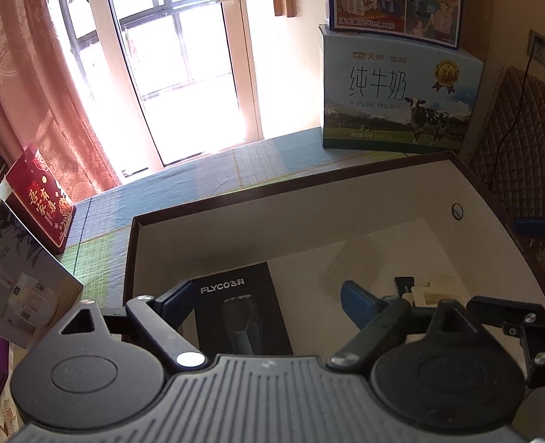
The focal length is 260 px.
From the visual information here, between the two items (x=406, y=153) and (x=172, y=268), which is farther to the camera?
(x=406, y=153)

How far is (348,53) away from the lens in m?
0.317

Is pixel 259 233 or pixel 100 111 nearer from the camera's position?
pixel 259 233

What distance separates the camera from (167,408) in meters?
0.042

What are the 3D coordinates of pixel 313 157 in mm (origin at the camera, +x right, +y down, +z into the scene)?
(71, -110, 441)

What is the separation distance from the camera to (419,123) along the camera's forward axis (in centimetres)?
38.3

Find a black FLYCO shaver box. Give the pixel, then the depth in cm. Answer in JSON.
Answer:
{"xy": [242, 309], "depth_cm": 23.1}

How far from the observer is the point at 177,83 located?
1315 mm

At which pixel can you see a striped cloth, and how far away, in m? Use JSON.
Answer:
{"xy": [189, 182], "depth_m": 0.428}

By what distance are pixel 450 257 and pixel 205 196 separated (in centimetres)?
36.7

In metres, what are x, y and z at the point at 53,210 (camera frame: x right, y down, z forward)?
(-0.364, -0.018, 0.327)

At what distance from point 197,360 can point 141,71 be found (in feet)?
5.267

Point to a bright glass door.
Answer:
(175, 72)

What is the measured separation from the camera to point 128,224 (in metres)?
0.375

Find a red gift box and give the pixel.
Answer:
(39, 200)

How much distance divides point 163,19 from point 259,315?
1.548 m

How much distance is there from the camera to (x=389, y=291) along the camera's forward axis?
10.73 inches

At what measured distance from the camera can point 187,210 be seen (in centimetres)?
22.8

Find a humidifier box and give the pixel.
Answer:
(22, 278)

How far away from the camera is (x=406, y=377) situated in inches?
1.94

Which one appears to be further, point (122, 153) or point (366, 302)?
point (122, 153)

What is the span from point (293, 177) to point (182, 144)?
139.5 centimetres
